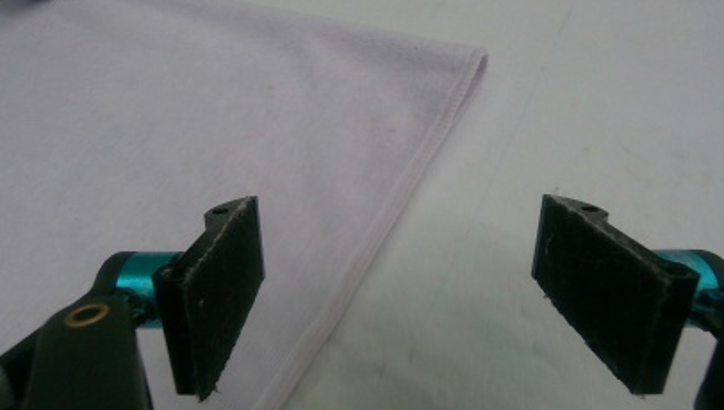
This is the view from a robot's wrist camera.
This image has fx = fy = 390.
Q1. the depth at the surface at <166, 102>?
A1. 213 millimeters

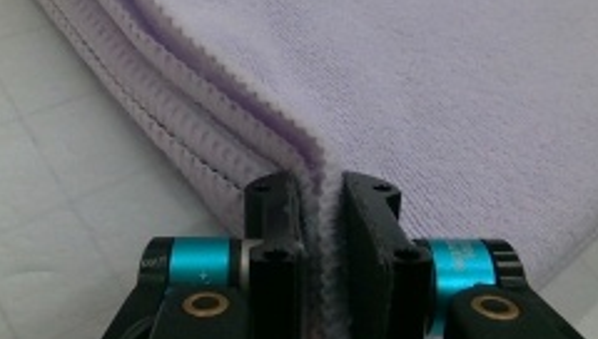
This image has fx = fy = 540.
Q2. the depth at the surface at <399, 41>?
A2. 166 millimeters

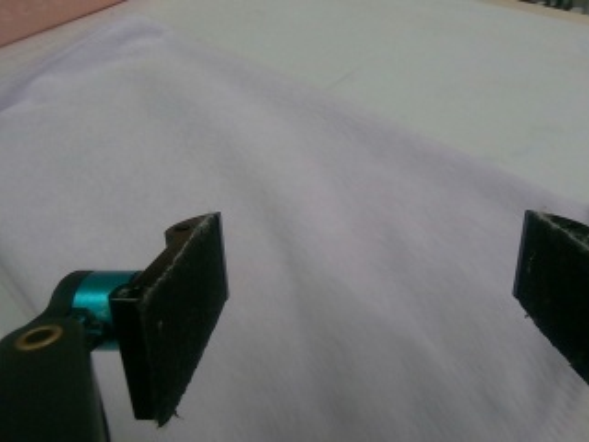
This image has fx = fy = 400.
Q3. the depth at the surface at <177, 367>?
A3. 79 millimeters

